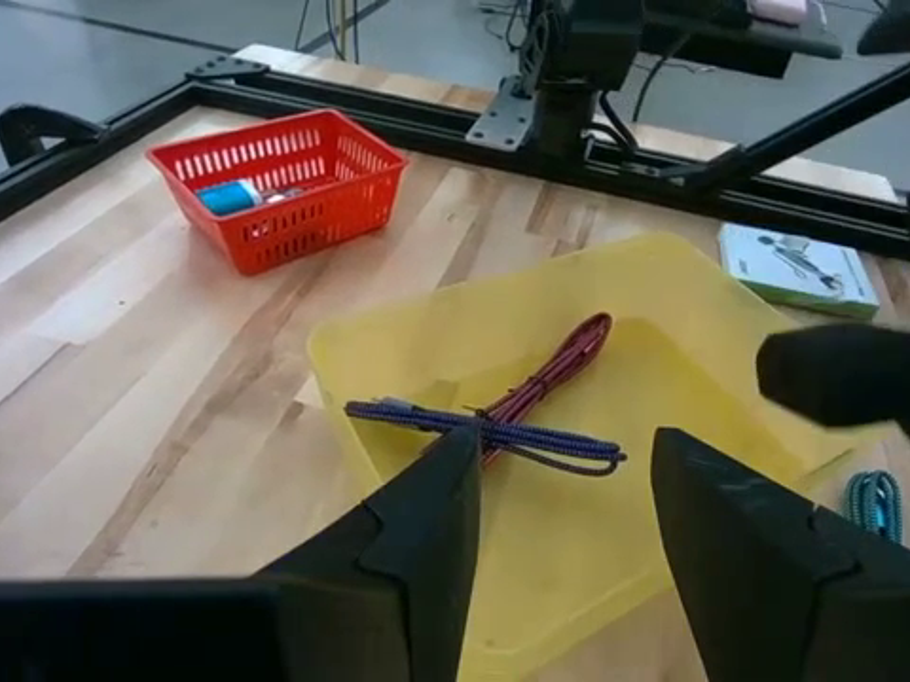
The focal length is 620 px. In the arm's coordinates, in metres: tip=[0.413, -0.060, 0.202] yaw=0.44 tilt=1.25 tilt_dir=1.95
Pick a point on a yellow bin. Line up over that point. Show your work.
Yellow bin: pixel (438, 351)
Spot straight below the gripper: below the image
Gap right in the image ≈ -0.028 m
Gap up in the image ≈ 0.219 m
Image right, in the arm's axes = (cos(yaw), sin(yaw)) = (cos(0.44), sin(0.44)) = (0.905, 0.426)
Image up, in the arm's axes = (-sin(yaw), cos(yaw)) = (-0.426, 0.905)
Move = gap right · image right + gap up · image up = -0.028 · (0.905, 0.426) + 0.219 · (-0.426, 0.905) = (-0.119, 0.186) m
Goal = tip + move = (0.413, -0.060) + (-0.119, 0.186) = (0.294, 0.126) m
Distance to move = √((-0.119)² + 0.186²) = 0.221 m
Lined up before moving (within 0.02 m)? 0.221 ≥ 0.02, so no
